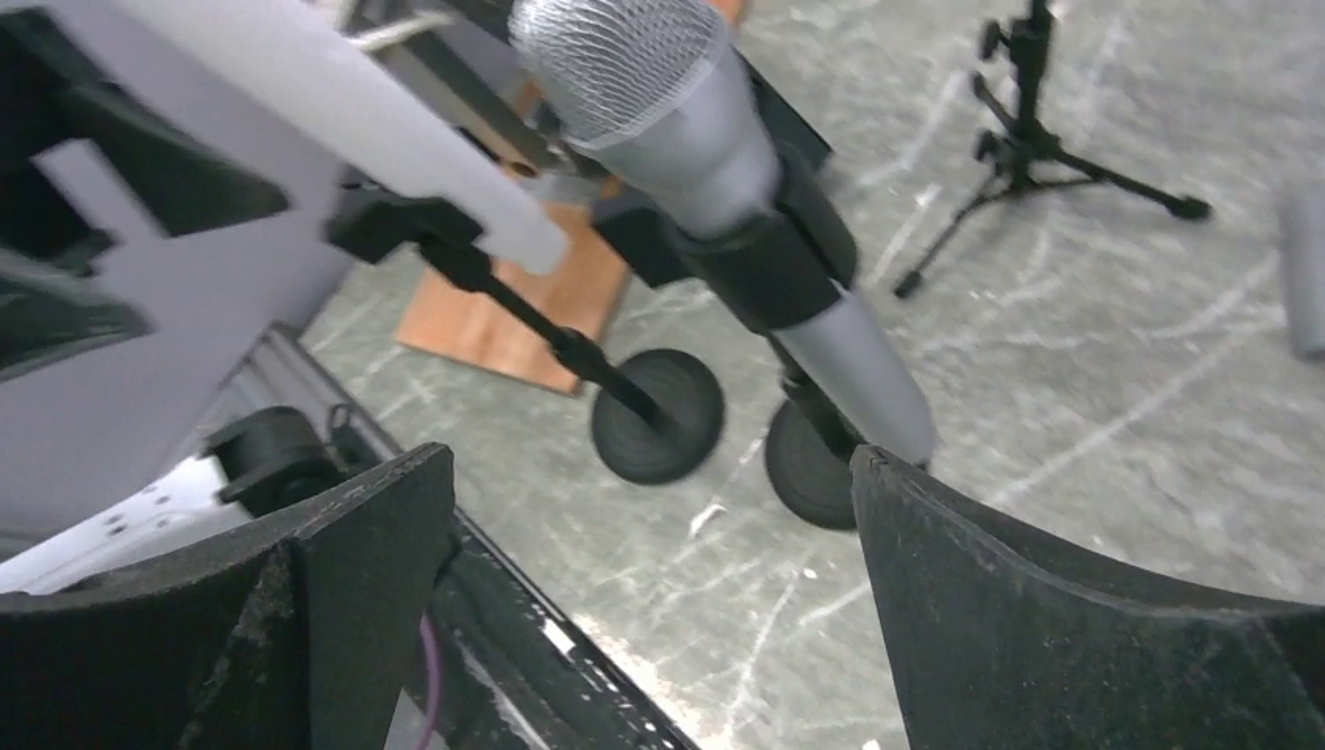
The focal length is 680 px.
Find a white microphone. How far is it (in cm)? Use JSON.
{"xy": [264, 42], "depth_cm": 20.0}
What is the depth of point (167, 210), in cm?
30.9
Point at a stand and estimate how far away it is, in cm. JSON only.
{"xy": [1028, 147], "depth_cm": 43.5}
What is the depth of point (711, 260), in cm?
19.5
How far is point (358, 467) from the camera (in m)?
0.62
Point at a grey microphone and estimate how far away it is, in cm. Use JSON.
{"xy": [632, 63], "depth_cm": 15.1}
